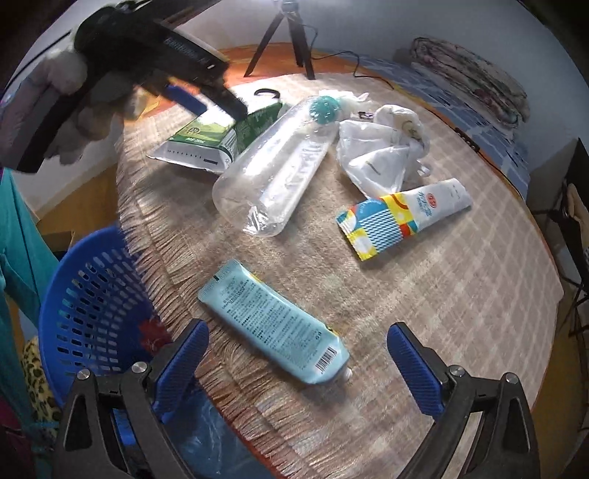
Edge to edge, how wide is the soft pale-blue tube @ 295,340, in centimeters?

3.5cm

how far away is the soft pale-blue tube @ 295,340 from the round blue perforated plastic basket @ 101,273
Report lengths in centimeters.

My estimate is 31.7cm.

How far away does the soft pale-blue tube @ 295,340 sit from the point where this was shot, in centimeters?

I'd estimate 12.8cm.

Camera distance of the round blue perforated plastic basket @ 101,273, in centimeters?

Looks like 24.6cm.

